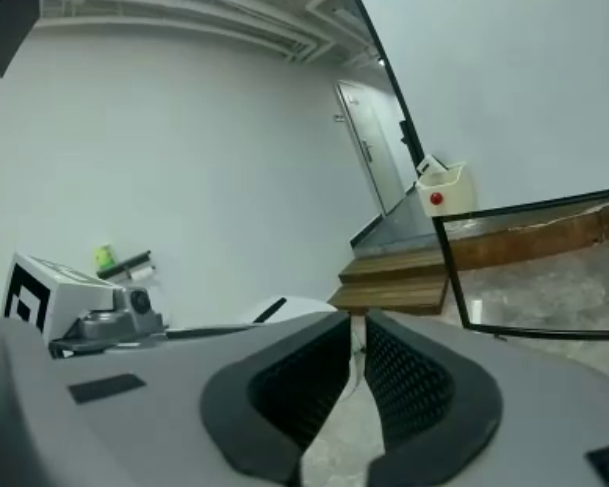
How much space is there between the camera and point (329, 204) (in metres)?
2.499

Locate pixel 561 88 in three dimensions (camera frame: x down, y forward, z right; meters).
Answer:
(-0.303, 0.242, 0.531)

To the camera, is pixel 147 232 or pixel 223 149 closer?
pixel 147 232

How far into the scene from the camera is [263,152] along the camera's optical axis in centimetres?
203.0

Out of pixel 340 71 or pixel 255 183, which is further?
pixel 340 71

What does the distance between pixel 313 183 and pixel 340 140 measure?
87.0 cm

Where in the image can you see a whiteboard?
(592,57)

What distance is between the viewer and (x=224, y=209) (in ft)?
5.806

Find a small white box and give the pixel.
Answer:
(443,182)

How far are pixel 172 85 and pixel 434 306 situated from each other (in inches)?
98.45

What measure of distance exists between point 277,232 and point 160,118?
1.261 meters

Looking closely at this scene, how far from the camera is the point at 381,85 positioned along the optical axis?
388.0cm

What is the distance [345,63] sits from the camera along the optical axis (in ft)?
9.712

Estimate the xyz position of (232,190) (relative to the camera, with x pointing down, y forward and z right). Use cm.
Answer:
(-39.6, 182.2, -56.8)

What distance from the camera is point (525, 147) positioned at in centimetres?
37.1

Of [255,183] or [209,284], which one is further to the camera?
[255,183]

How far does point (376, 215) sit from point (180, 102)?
255.2 cm

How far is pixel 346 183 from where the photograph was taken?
273.2 cm

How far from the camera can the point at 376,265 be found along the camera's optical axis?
216.9 cm
